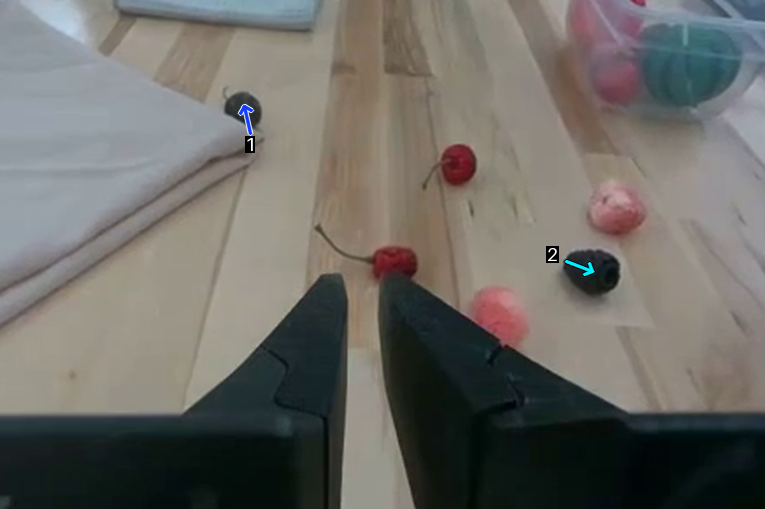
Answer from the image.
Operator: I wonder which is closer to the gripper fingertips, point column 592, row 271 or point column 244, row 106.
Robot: point column 592, row 271
